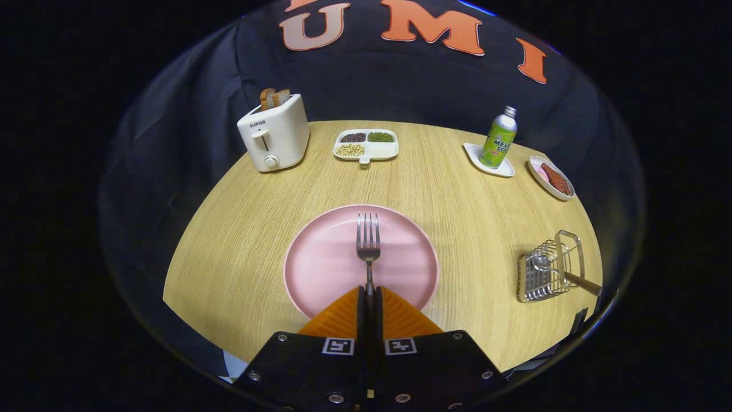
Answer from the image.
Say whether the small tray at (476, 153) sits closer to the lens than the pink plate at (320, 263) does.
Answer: No.
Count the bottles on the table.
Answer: Just one.
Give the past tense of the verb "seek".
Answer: Sought.
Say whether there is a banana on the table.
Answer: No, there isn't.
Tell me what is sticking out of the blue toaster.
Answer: The toaster is white, not blue, and bread is sticking out of it.
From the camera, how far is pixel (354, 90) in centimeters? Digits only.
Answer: 57.1
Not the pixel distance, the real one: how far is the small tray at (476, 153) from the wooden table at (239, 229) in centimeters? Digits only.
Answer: 61.2
